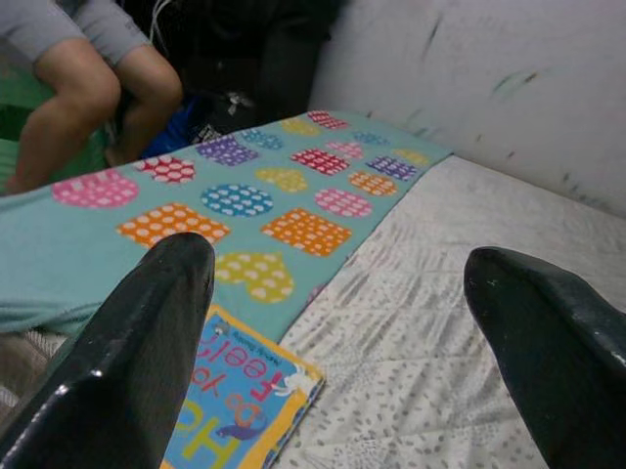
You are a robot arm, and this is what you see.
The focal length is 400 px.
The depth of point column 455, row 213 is 93.3cm.
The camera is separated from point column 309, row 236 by 69.7cm.
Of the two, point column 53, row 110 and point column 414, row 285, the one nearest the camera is point column 414, row 285.
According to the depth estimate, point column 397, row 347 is 51.3cm from the camera.
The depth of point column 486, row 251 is 9.6cm.
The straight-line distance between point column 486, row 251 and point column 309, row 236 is 60.4cm.
